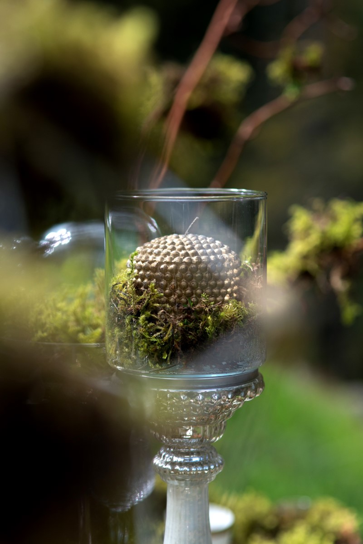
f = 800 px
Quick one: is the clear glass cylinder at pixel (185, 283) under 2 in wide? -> No
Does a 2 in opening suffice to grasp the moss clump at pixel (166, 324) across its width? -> No
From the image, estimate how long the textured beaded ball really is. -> About 2.7 in
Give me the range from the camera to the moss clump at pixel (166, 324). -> About 19.1 in
